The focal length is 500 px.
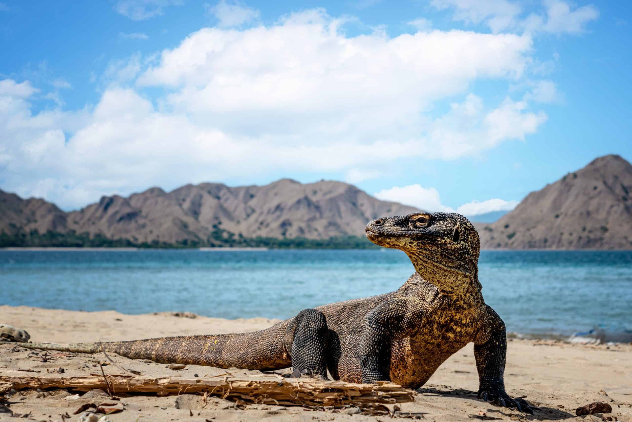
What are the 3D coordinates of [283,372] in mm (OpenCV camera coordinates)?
(-403, 1988, 6176)

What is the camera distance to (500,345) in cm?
484

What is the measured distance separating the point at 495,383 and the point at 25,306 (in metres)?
17.6

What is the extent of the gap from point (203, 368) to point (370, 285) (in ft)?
103

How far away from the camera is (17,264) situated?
256 feet

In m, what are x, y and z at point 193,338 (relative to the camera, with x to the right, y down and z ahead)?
(-1.54, 1.60, 6.27)

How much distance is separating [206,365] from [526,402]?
357cm

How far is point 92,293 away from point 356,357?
88.8 ft

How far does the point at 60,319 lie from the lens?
44.1ft

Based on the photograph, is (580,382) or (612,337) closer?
(580,382)

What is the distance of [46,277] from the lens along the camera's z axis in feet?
146

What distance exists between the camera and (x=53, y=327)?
37.7 feet

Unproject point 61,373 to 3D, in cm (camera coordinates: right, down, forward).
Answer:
(-259, 165, 510)

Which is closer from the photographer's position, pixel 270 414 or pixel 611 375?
pixel 270 414

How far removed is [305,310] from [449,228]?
6.78 feet

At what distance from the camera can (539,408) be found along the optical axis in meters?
5.04

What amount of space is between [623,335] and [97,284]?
32029 millimetres

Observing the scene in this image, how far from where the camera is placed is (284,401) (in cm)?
390

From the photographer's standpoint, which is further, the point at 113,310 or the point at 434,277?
the point at 113,310

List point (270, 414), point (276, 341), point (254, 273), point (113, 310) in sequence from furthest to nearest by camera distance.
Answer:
point (254, 273) > point (113, 310) > point (276, 341) > point (270, 414)

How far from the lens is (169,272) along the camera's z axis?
54906mm

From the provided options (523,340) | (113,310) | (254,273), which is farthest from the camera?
(254,273)

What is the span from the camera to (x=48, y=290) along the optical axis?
30172 mm
